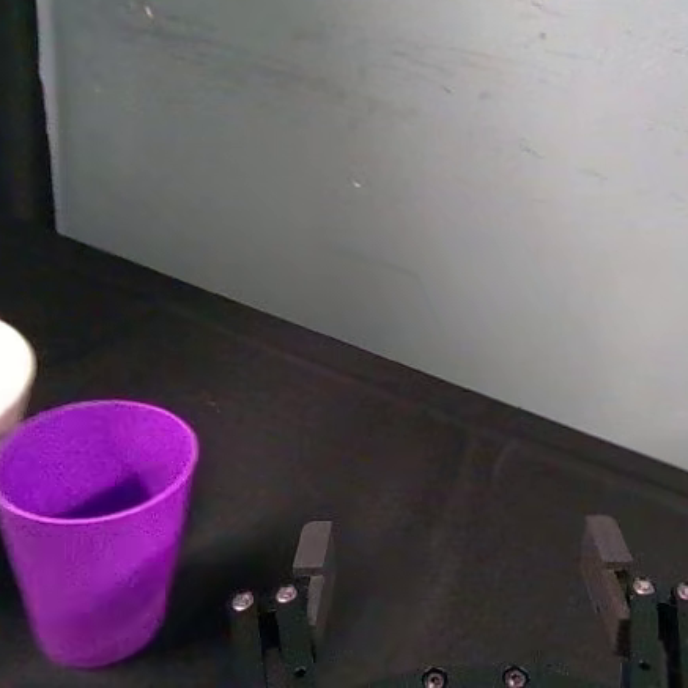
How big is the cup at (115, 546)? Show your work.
Real span: about 9.7 cm
Endpoints: (74, 403), (143, 645)
Span in pixels = sqrt((143 - 74)^2 + (645 - 403)^2) = 252 px
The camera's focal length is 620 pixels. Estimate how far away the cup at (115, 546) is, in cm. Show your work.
Distance from the camera = focal length * real span / span in pixels = 620 * 9.7 / 252 = 23.9 cm
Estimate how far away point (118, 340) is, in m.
0.427
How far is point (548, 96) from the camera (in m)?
0.647
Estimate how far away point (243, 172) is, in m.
0.804
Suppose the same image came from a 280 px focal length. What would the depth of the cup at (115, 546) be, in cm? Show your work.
Distance from the camera = focal length * real span / span in pixels = 280 * 9.7 / 252 = 10.8 cm
